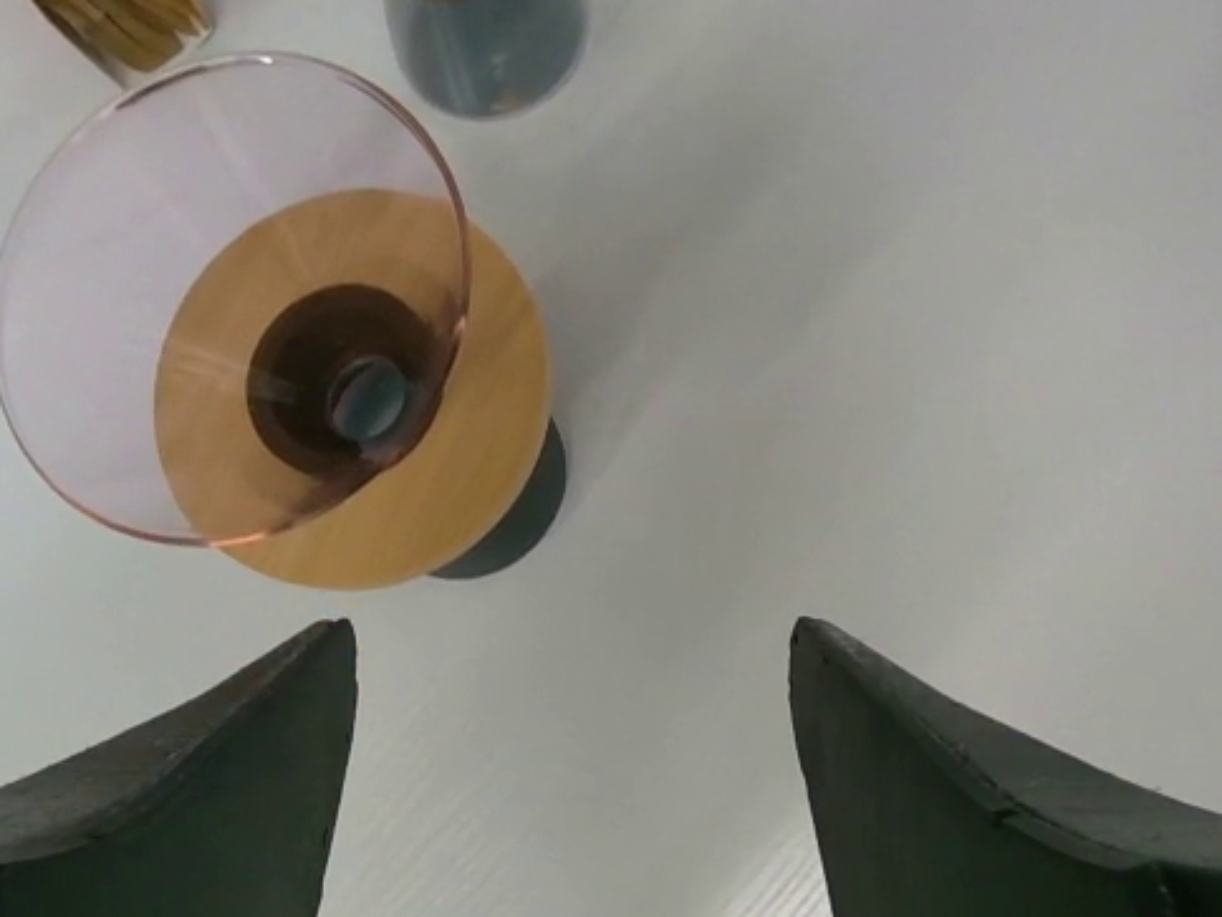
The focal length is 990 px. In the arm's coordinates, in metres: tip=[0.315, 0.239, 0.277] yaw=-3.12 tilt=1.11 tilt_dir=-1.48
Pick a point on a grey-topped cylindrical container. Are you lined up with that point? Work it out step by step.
Grey-topped cylindrical container: at (483, 1)
Spot straight below the gripper: (668, 702)
Offset right in the picture ≈ -0.059 m
Offset up in the picture ≈ 0.267 m
Picture right, in the arm's axes = (cos(yaw), sin(yaw)) = (cos(-3.12), sin(-3.12)) = (-1.000, -0.022)
Picture up, in the arm's axes = (-sin(yaw), cos(yaw)) = (0.022, -1.000)
Move = offset right × picture right + offset up × picture up = -0.059 × (-1.000, -0.022) + 0.267 × (0.022, -1.000) = (0.065, -0.266) m
New position = tip + move = (0.315, 0.239) + (0.065, -0.266) = (0.380, -0.027) m
Distance to move = √(0.065² + (-0.266)²) = 0.274 m
Lined up (within 0.02 m)? 0.274 ≥ 0.02, so no
